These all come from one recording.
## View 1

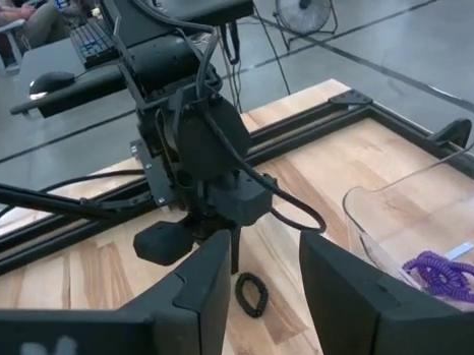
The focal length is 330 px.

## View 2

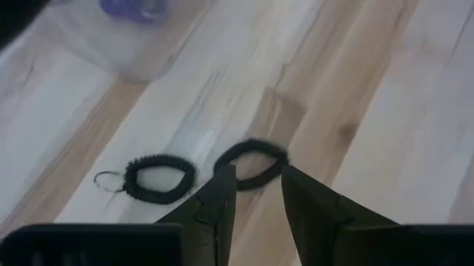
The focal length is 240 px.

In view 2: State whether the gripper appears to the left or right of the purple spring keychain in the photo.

right

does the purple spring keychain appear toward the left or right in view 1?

right

